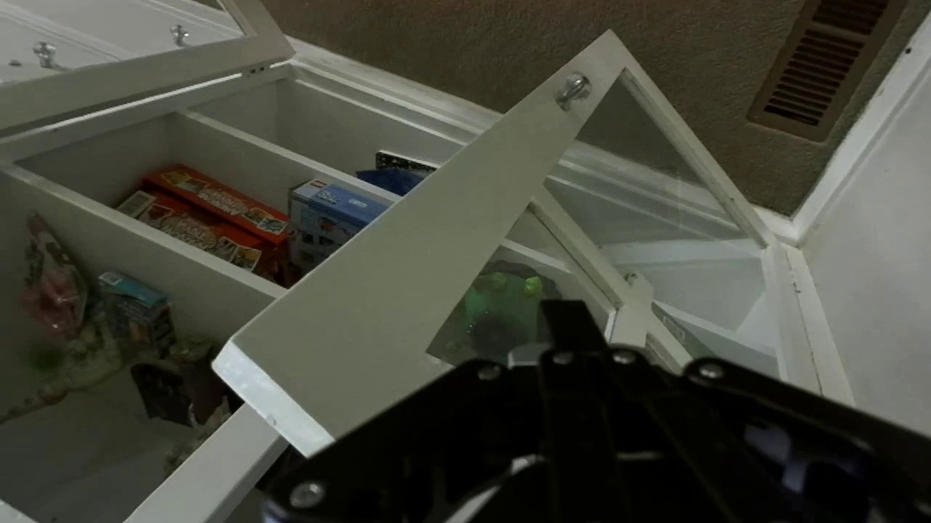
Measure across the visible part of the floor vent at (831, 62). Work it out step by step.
Physical size ≈ 13.4 cm
Endpoints: (787, 39), (861, 78)
Size in pixels = √((861 - 787)² + (78 - 39)²) = 84 px
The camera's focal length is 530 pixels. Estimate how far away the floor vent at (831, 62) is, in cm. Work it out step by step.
Distance from the camera = focal length · physical size / size in pixels = 530 · 13.4 / 84 = 84.5 cm
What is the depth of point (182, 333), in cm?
68.8
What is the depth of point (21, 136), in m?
0.688
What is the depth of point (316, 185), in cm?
83.0
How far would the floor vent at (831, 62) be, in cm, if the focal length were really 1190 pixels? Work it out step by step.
Distance from the camera = focal length · physical size / size in pixels = 1190 · 13.4 / 84 = 189.8 cm
